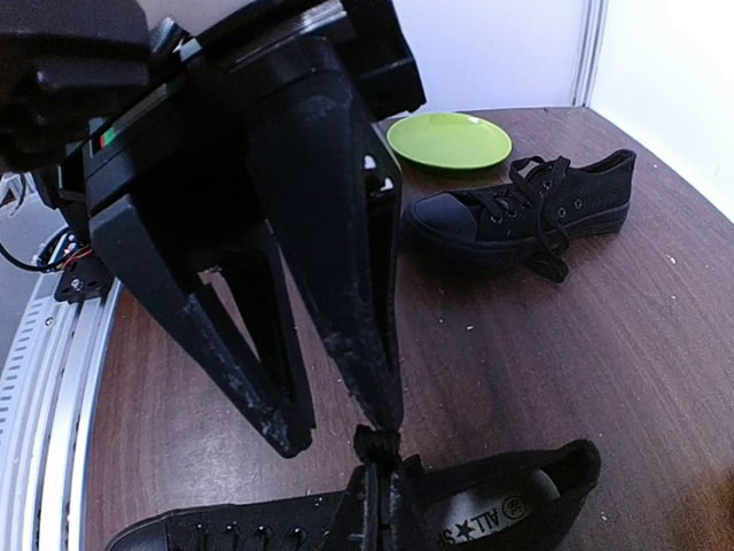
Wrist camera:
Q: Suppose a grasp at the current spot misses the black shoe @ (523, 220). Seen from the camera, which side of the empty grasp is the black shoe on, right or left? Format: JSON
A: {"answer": "right"}
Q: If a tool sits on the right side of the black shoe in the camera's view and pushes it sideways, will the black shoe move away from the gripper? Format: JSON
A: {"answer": "no"}
